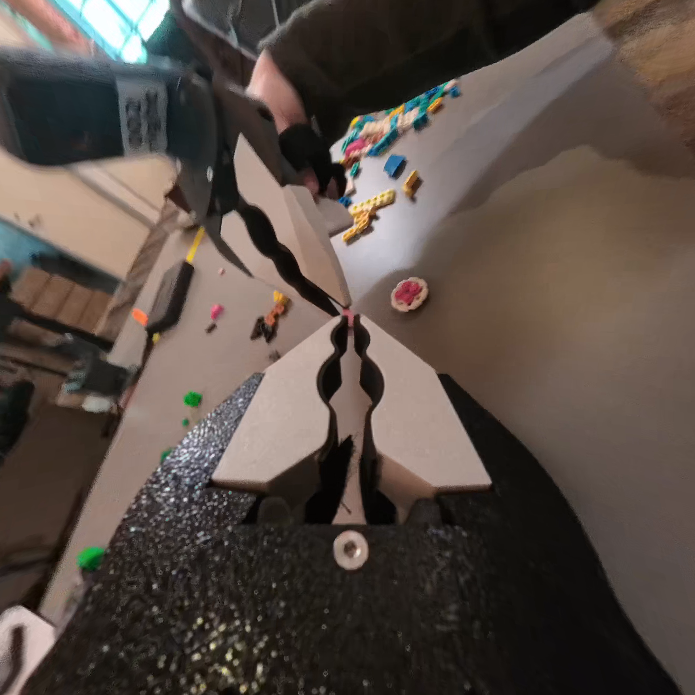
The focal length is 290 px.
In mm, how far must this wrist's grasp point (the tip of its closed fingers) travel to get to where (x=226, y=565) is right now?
118

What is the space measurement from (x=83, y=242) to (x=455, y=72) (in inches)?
177.36

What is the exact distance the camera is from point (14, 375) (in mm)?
2788

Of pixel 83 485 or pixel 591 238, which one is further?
pixel 83 485

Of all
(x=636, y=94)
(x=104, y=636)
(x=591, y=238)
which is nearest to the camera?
(x=104, y=636)

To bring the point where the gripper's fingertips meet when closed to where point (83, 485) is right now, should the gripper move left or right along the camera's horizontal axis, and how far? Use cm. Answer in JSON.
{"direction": "left", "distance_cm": 38.8}

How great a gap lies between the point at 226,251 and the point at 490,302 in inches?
6.93

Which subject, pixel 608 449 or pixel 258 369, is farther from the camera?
pixel 258 369

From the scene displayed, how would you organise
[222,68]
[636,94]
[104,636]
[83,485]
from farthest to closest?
[222,68]
[83,485]
[636,94]
[104,636]

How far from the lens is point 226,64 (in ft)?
5.05

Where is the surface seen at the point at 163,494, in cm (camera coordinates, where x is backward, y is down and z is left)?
(-6.1, 3.1, 3.9)

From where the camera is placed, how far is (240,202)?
7.37 inches

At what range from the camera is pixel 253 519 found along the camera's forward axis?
59 mm

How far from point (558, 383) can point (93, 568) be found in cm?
42.2

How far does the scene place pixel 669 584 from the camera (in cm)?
10.4

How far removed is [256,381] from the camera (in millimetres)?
92

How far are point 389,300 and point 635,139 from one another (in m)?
0.18

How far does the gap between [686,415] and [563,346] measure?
51 millimetres

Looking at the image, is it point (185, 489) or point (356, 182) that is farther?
point (356, 182)

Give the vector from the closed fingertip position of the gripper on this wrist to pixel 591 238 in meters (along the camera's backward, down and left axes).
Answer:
(-0.017, -0.049, -0.142)

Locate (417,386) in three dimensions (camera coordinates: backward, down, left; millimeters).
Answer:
(-91, 12, -22)

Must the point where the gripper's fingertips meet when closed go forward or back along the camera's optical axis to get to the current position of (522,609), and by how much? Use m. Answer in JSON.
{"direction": "back", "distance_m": 0.109}

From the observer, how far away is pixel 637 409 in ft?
0.42

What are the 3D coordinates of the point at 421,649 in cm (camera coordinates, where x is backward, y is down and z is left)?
(-4.0, 4.1, -1.0)

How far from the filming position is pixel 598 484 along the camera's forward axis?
0.12m

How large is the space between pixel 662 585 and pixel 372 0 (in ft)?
1.03

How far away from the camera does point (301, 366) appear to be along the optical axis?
0.324ft
